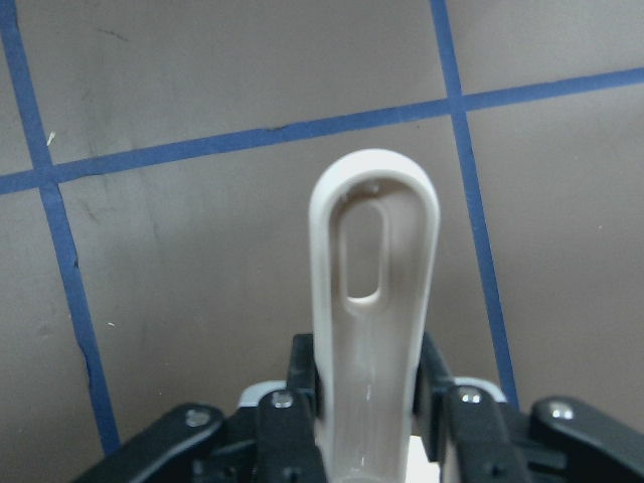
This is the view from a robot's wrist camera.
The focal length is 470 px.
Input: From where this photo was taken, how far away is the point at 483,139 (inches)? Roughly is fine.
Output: Roughly 11 inches.
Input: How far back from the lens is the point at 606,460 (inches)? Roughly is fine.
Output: Roughly 3 inches.
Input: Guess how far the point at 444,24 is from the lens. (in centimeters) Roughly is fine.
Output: Roughly 28 centimeters.
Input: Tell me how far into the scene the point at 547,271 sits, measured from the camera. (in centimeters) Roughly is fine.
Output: Roughly 30 centimeters.
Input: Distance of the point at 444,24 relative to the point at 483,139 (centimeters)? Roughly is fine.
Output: Roughly 7 centimeters.
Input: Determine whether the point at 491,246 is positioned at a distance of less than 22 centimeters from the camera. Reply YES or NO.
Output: NO.
